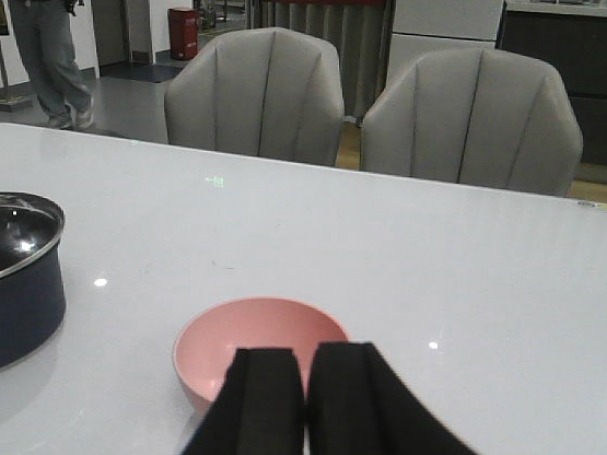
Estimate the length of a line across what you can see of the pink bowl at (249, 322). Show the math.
Real size ≈ 13.0 cm
Opposite edges: (176, 368), (339, 325)
Apparent size = √((339 - 176)² + (368 - 325)²) = 169 px
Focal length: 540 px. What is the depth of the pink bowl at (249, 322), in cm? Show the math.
Depth = focal length × real size / apparent size = 540 × 13.0 / 169 = 41.5 cm
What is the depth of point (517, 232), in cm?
73.7
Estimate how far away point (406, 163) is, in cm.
129.9
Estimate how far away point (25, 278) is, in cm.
43.4
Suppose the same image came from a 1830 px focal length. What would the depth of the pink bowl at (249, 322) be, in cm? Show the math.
Depth = focal length × real size / apparent size = 1830 × 13.0 / 169 = 140.8 cm
